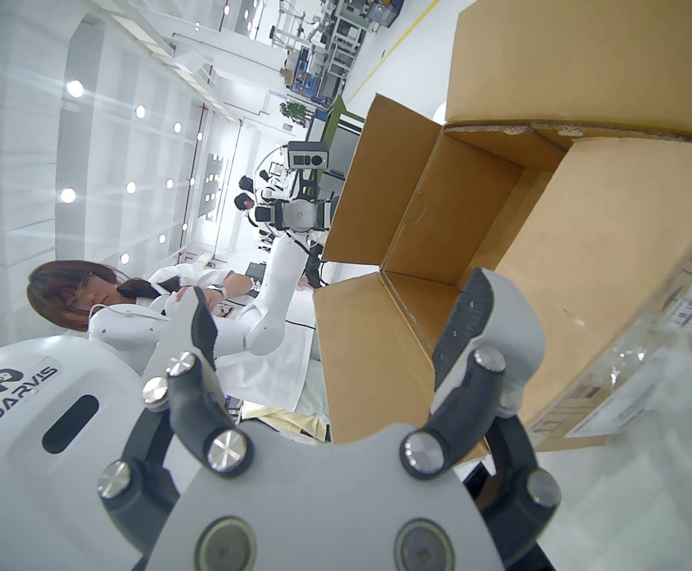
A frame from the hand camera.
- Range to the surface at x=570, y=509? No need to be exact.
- 238 mm
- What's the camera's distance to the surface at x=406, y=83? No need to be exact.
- 2587 mm
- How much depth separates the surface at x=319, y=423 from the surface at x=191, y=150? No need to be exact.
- 5020 mm
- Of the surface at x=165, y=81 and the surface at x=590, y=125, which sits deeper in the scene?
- The surface at x=165, y=81
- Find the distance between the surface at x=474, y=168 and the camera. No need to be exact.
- 372 mm
